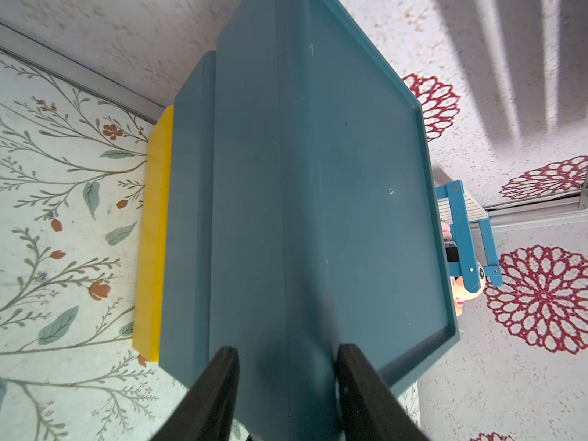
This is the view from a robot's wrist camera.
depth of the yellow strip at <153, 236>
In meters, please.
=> Close to 0.207 m.
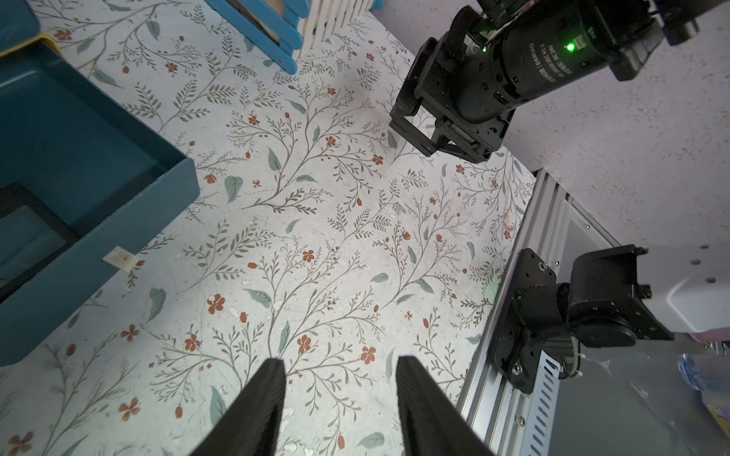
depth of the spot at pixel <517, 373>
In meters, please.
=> Close to 0.332 m.
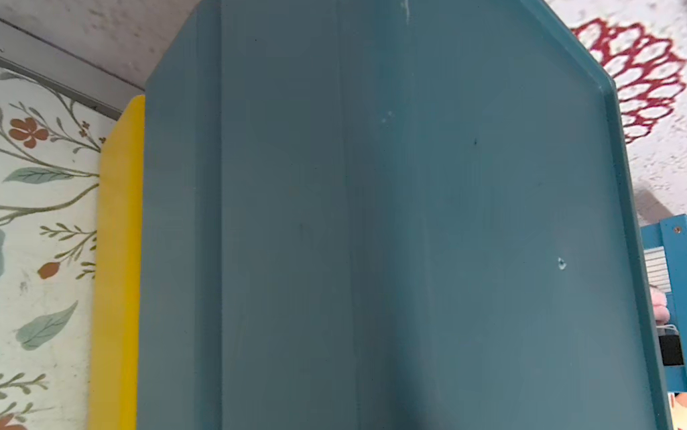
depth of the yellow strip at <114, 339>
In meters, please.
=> Close to 0.212 m.
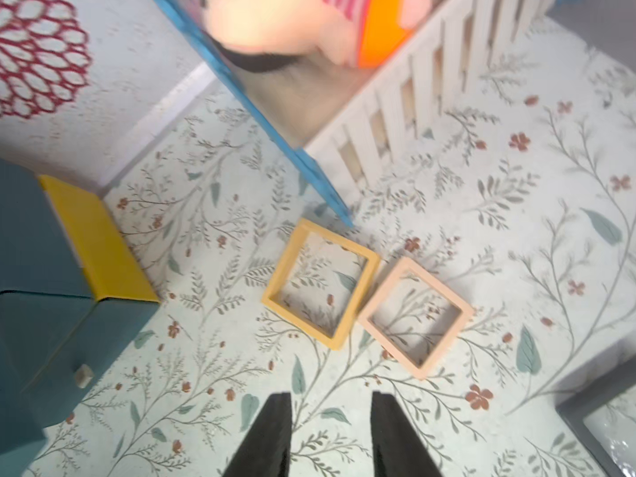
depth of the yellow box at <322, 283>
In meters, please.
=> Close to 0.302 m.
